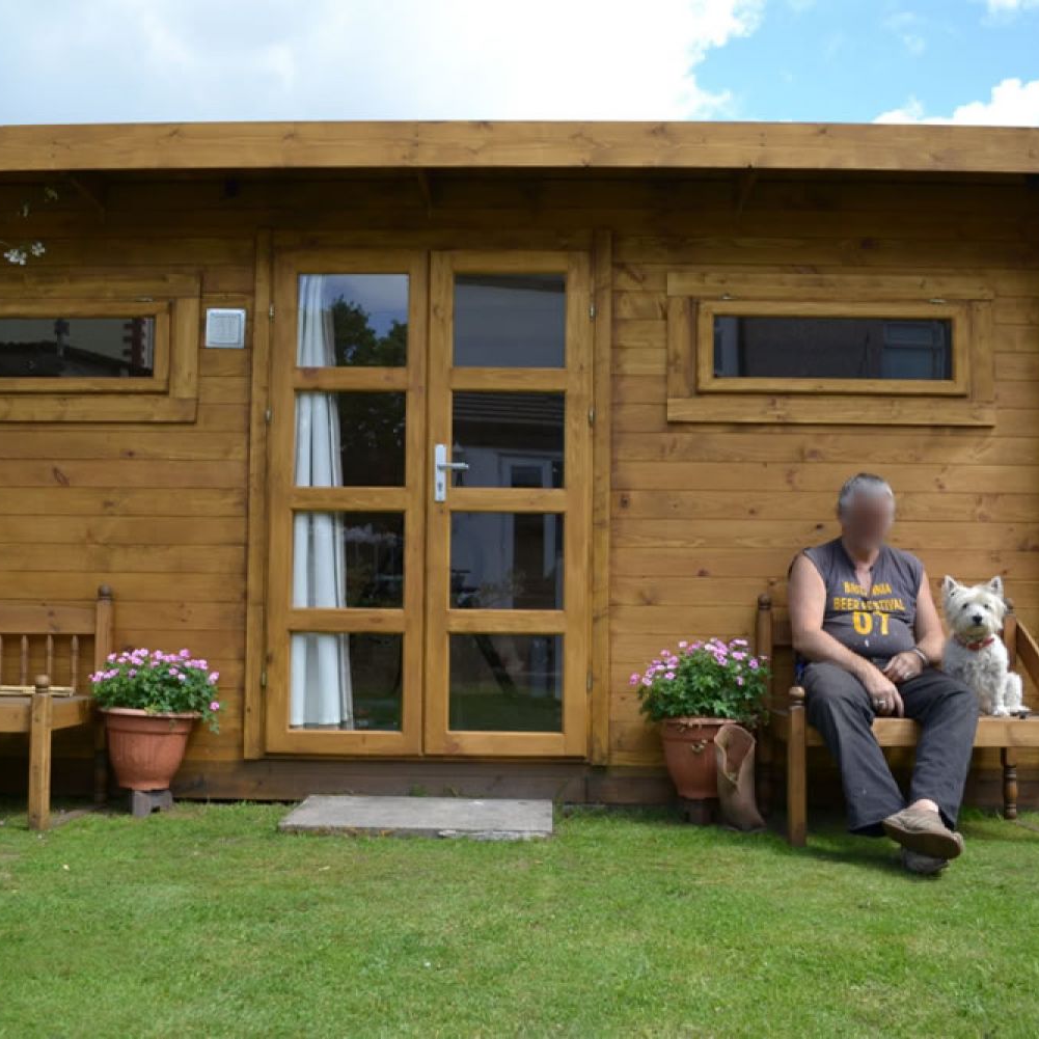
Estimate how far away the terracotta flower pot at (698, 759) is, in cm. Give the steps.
Edge pixels: (694, 718), (694, 801)
Real span ≈ 31.1 cm
Span in the image = 801 - 718 = 83 px
Focal length ≈ 1090 px
Depth = focal length · real span / span in the image = 1090 · 31.1 / 83 = 408.4 cm
